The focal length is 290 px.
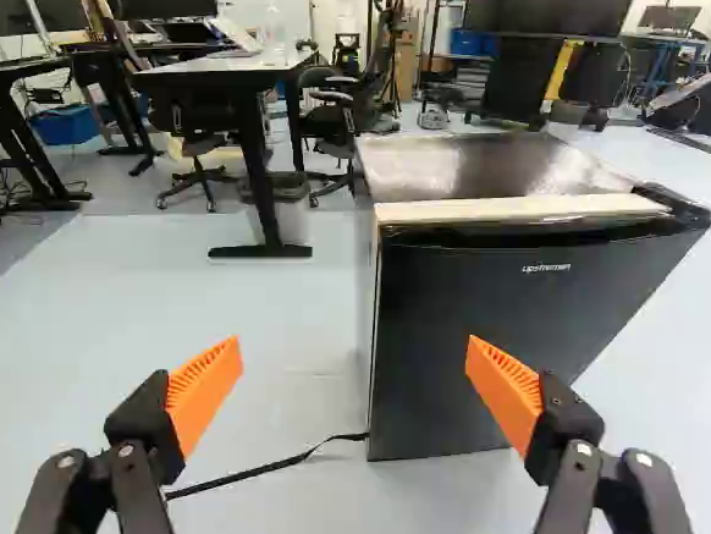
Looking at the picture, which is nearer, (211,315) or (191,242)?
(211,315)

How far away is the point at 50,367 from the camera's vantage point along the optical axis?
3.555ft

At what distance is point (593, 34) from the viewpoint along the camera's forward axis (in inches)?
108.86

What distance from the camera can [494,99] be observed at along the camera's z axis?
365.4cm

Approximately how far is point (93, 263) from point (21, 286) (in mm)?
332

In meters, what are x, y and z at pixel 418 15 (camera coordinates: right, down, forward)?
(0.822, -3.283, 3.881)

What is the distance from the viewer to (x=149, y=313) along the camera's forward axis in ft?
4.250

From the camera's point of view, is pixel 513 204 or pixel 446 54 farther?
pixel 446 54

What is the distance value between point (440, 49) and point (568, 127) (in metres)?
1.951

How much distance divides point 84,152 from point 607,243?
4.451 meters

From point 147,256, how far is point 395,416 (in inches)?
64.97

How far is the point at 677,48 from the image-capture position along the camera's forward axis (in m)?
4.015

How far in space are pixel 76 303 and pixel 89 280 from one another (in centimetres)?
17.2

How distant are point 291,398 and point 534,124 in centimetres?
410.4

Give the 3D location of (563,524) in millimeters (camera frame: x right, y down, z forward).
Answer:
(59, 73, 78)

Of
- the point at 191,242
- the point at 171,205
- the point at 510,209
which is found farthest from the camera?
the point at 171,205

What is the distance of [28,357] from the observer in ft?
3.656

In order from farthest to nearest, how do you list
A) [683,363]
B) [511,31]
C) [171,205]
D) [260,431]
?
1. [511,31]
2. [171,205]
3. [683,363]
4. [260,431]

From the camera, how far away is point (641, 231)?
1.301 ft

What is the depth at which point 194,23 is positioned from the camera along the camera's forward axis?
5.706ft

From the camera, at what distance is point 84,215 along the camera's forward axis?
6.619ft

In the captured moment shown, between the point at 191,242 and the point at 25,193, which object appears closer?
the point at 191,242

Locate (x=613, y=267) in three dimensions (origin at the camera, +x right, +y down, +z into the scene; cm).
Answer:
(37.5, 0.0, 41.7)
